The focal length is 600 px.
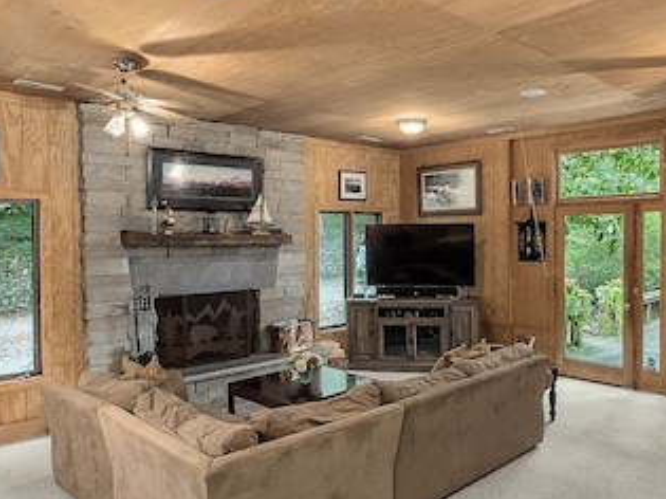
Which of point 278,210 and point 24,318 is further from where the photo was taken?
point 278,210

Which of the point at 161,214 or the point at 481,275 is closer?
the point at 161,214

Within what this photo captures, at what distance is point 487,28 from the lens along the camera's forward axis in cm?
336

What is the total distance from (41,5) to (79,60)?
921 mm

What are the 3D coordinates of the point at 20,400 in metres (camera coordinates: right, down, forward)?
(-2.49, 1.22, 5.05)

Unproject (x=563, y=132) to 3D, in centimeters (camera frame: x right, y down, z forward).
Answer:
(256, -129, 645)

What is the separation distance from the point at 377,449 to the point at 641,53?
2.97m

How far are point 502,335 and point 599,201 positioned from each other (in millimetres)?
1940

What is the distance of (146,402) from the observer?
3150mm

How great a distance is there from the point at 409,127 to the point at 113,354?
345cm

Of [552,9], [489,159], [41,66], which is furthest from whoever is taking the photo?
[489,159]

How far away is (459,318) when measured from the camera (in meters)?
7.06

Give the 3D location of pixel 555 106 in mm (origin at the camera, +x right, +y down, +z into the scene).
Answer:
(2075, -1320, 5438)

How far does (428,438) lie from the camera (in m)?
3.36

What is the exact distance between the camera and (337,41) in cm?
363

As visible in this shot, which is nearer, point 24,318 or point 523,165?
point 24,318

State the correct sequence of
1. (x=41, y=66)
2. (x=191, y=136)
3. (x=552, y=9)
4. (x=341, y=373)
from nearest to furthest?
(x=552, y=9) → (x=41, y=66) → (x=341, y=373) → (x=191, y=136)

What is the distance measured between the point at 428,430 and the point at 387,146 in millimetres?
5047

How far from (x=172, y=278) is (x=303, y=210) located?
1791 mm

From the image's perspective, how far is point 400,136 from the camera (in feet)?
23.1

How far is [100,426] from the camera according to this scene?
323 cm

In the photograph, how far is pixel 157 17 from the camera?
3.31 meters

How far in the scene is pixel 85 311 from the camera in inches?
210
